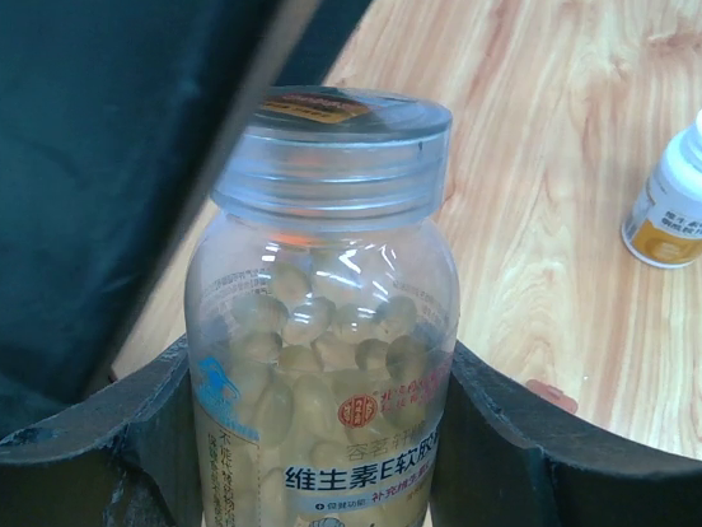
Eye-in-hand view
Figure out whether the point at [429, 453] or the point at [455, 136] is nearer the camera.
point at [429, 453]

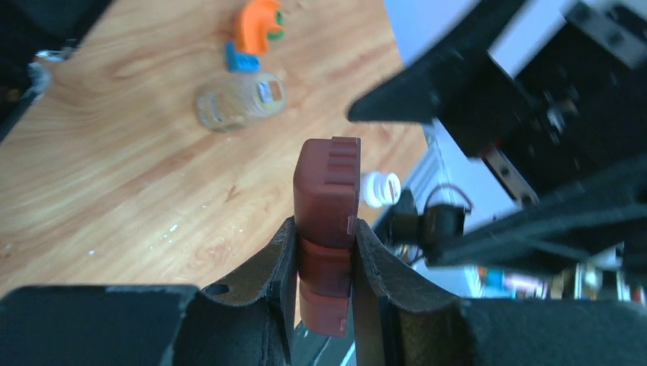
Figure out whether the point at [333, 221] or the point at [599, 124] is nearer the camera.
point at [333, 221]

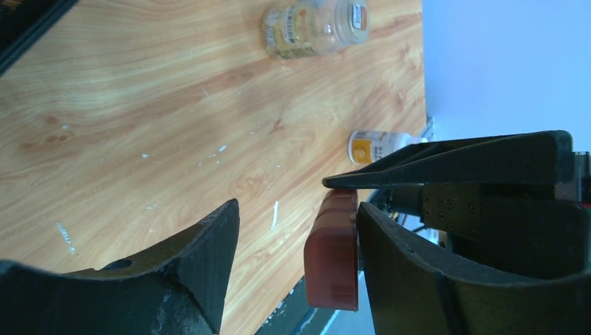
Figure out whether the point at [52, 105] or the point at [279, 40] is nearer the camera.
point at [52, 105]

